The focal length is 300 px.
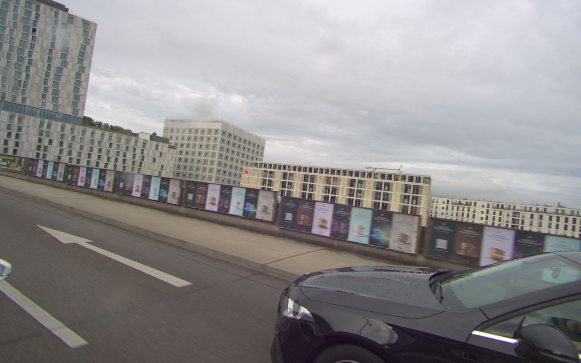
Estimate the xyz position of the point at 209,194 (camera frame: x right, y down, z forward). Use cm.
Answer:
(-277, 16, 1003)

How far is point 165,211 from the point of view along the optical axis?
11.0 m

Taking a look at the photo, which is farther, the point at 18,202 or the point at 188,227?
the point at 18,202

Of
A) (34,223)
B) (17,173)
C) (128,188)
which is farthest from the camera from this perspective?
(17,173)

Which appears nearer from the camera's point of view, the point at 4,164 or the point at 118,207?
the point at 118,207

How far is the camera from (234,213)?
373 inches

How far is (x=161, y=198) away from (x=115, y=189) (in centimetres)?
278

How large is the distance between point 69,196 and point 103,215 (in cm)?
488

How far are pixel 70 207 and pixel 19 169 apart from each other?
11.1 meters

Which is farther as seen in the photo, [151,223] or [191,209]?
[191,209]

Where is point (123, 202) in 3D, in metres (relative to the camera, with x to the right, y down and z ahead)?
(-6.83, 0.51, 12.15)

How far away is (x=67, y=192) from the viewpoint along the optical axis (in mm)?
13210

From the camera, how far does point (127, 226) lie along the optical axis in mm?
7619

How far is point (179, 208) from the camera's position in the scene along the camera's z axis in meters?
10.7

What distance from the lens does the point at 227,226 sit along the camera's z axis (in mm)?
9499

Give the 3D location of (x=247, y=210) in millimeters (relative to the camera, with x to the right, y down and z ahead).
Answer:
(-1352, 618, 9235)

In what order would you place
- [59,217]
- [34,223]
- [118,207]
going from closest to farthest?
1. [34,223]
2. [59,217]
3. [118,207]

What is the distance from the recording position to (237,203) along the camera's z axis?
946cm

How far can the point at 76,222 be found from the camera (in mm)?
7525

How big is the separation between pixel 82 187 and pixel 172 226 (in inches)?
334

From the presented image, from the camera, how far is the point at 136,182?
38.9 ft

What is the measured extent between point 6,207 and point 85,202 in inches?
91.7

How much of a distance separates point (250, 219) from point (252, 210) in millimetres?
312
